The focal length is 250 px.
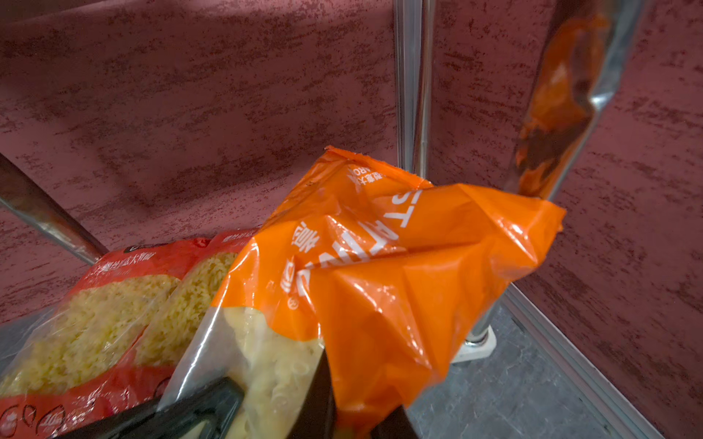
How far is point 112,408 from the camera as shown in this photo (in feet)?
0.629

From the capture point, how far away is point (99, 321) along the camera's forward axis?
251mm

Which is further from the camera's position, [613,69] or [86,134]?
[86,134]

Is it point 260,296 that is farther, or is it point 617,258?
point 617,258

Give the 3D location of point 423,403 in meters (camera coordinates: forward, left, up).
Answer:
(0.255, -0.079, -0.184)

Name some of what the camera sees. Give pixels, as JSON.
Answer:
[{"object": "chrome shelf post", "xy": [412, 96]}]

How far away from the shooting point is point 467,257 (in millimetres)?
86

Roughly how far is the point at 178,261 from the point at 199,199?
7.09 inches

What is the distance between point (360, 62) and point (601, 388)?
50.7 centimetres

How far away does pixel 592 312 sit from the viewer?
26.9cm

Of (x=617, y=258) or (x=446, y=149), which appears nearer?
(x=617, y=258)

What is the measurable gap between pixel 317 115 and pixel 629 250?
0.415 m

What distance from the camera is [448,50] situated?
344mm

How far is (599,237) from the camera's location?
0.237 m

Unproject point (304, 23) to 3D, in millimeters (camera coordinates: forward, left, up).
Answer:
(350, 61, 253)

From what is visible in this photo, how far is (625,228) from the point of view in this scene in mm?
215

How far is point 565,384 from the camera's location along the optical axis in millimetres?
244

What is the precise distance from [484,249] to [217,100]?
403mm
